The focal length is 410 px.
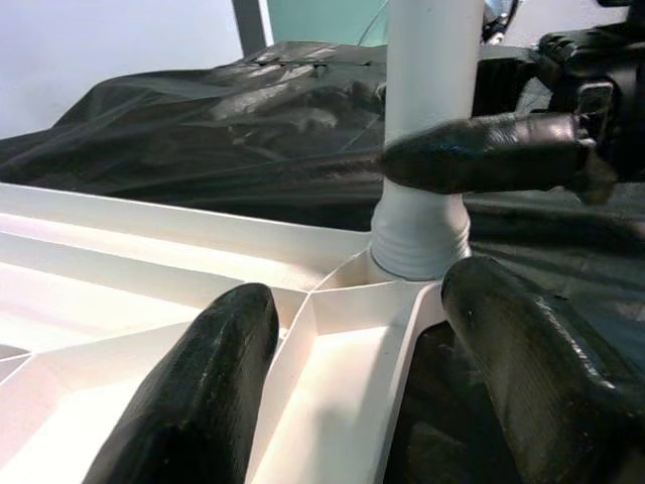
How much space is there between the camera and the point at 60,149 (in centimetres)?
38.9

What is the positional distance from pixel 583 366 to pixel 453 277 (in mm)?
44

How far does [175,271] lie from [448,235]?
5.45 inches

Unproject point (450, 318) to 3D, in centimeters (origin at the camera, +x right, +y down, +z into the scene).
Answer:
(3.1, 1.8, 10.4)

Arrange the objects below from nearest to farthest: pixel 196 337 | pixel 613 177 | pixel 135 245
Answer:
pixel 196 337 → pixel 613 177 → pixel 135 245

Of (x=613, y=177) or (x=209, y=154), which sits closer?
(x=613, y=177)

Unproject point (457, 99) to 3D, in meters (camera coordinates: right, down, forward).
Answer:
(0.049, -0.055, 0.155)

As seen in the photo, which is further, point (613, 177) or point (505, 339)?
point (613, 177)

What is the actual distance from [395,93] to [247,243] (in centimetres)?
12.5

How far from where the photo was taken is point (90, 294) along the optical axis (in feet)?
0.756

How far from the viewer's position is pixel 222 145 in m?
0.367

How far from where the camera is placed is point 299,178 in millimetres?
318

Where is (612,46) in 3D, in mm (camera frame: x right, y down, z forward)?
(108, -76, 156)

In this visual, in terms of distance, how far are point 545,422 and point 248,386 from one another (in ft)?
0.165

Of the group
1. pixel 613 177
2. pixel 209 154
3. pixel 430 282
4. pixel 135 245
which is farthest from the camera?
pixel 209 154

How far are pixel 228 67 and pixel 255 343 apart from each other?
58.9cm

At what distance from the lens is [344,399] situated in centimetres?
17.1

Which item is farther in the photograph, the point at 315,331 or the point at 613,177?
the point at 315,331

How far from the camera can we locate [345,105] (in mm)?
417

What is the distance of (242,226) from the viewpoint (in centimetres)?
23.8

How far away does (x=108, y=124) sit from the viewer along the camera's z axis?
41.4 cm

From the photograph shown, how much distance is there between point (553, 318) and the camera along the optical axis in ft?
0.225

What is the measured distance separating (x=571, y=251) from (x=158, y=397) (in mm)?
242
